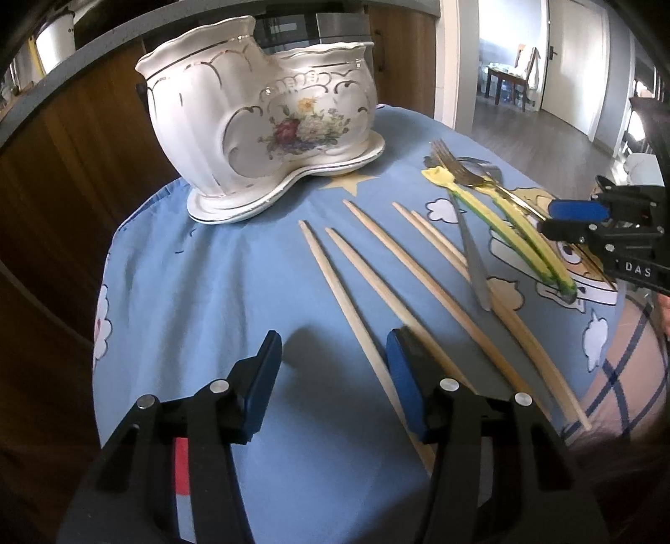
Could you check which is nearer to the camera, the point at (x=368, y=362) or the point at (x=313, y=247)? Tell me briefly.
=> The point at (x=368, y=362), it seems.
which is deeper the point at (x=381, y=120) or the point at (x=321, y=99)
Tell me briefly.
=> Probably the point at (x=381, y=120).
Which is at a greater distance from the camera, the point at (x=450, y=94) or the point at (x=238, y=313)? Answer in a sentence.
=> The more distant is the point at (x=450, y=94).
